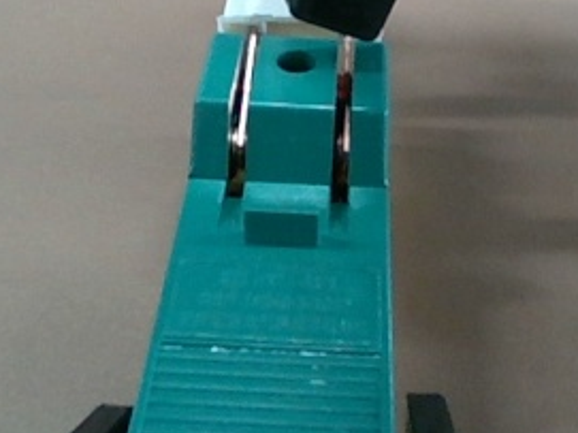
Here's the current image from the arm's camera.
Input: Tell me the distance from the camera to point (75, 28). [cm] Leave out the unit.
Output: 26.8
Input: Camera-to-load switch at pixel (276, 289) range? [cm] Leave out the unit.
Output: 15.1
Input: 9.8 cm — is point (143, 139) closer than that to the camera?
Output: no
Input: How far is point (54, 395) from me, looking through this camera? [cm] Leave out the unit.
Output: 17.2
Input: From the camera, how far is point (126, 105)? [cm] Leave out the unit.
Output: 23.9
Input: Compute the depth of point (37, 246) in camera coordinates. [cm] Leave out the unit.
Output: 20.0
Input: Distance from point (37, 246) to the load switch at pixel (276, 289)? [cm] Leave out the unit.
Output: 7.6
